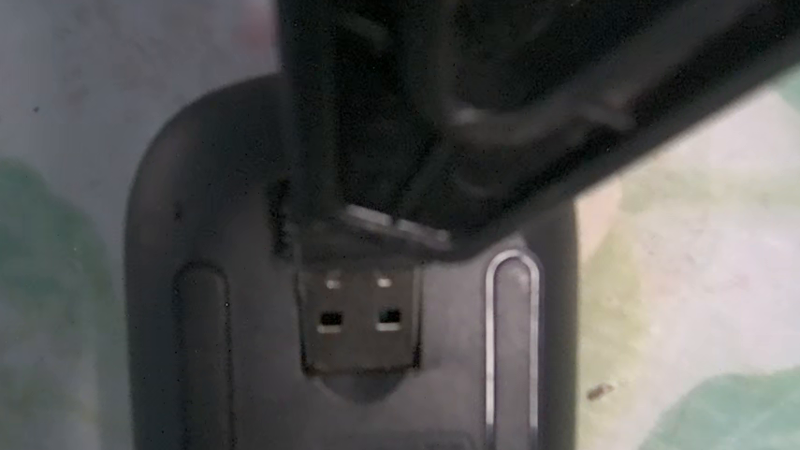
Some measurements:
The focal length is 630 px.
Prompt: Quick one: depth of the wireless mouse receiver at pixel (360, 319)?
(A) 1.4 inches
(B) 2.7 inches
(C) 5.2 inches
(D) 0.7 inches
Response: B

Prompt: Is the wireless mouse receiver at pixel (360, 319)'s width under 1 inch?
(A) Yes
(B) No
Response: A

